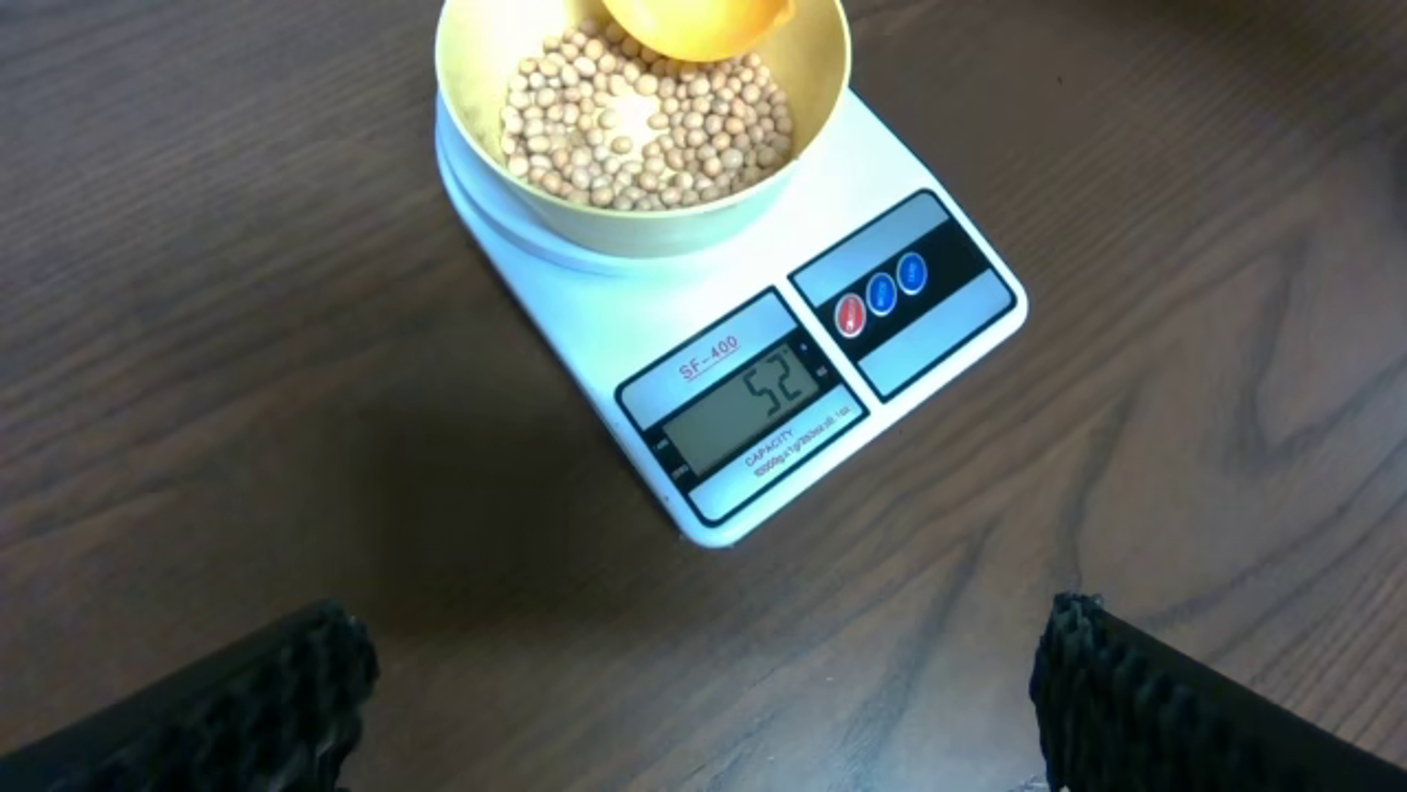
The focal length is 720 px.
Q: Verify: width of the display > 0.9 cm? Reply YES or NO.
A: YES.
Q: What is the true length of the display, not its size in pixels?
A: 5.1 cm.
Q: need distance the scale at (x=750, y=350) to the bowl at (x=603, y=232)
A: 6.3 cm.
